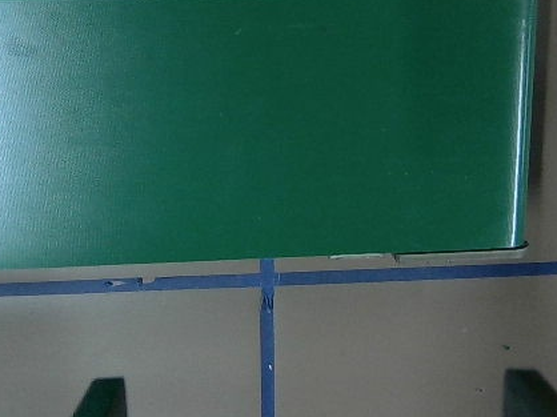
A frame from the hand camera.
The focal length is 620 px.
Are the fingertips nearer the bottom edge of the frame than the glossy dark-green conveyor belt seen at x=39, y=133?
Yes.
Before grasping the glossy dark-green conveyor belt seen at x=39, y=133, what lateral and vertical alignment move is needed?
136 mm to the left; 54 mm up.
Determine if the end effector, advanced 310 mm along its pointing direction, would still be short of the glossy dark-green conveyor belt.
No.
